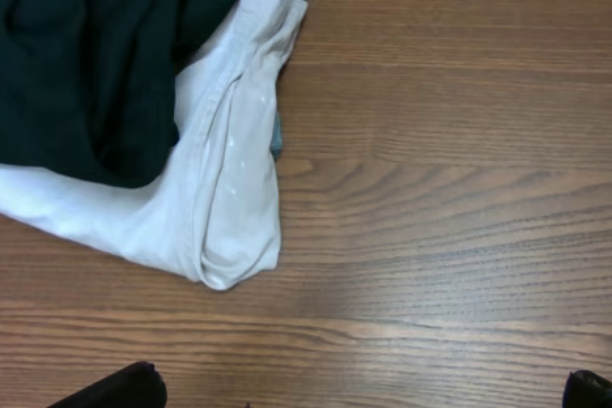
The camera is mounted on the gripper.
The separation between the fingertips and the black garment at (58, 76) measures 8 inches.
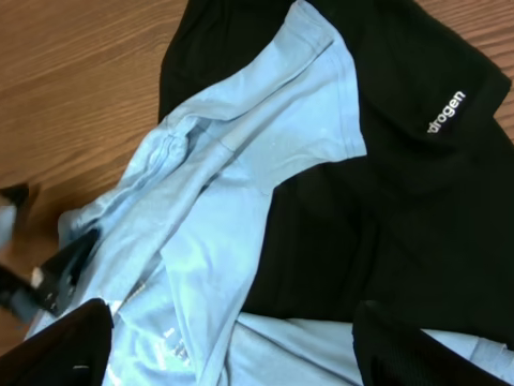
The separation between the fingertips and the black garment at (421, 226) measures 10 inches.
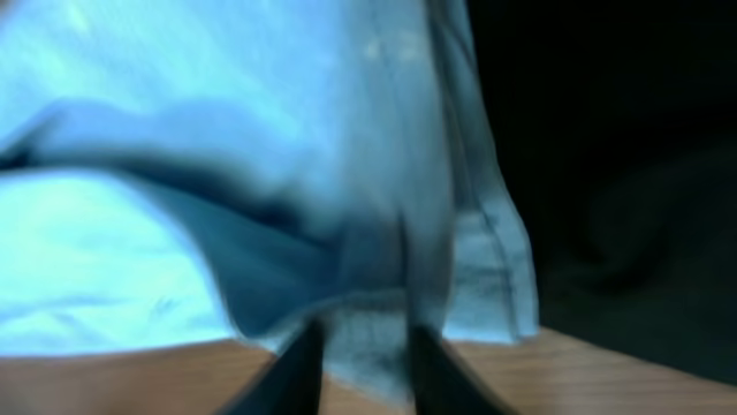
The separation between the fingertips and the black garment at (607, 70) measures 4 inches.
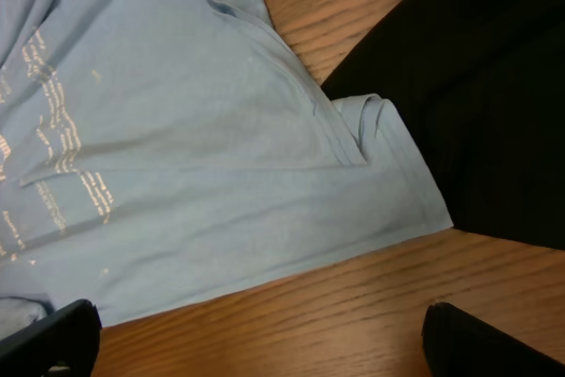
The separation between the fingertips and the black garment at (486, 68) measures 9 inches.
